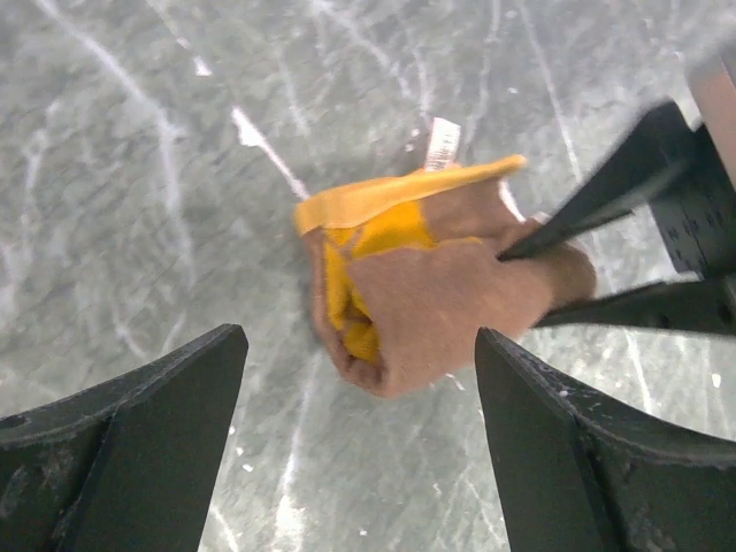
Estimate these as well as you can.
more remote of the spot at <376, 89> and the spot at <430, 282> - The spot at <376, 89>.
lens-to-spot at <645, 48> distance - 15.1 inches.
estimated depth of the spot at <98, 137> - 8.8 inches.
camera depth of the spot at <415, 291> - 8.5 inches.
